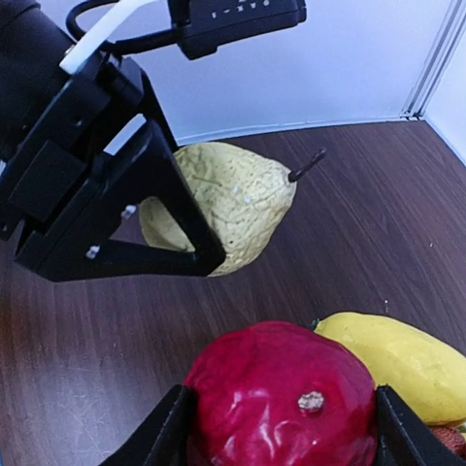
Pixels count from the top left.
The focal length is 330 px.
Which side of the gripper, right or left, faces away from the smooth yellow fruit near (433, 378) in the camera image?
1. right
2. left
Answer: 2.
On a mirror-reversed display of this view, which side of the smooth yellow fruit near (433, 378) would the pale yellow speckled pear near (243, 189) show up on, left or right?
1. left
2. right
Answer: 2.
